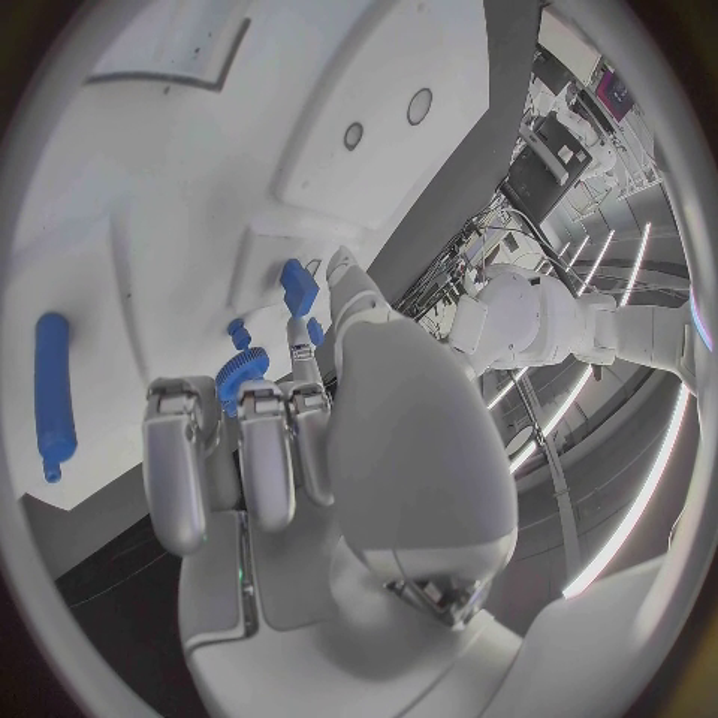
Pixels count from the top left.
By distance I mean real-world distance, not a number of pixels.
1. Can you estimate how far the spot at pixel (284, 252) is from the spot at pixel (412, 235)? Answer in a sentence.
The vector from the spot at pixel (412, 235) to the spot at pixel (284, 252) has a length of 22.5 cm.
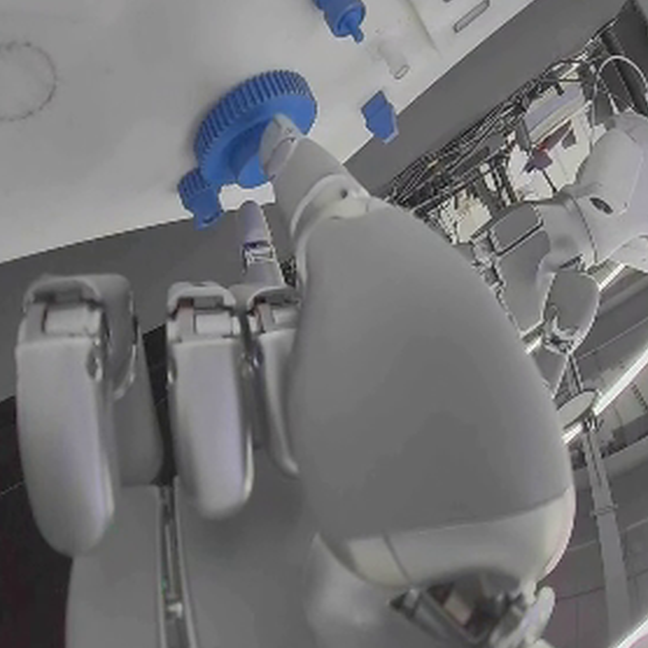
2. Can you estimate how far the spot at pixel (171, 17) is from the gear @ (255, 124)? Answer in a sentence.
The vector from the gear @ (255, 124) to the spot at pixel (171, 17) has a length of 5.5 cm.
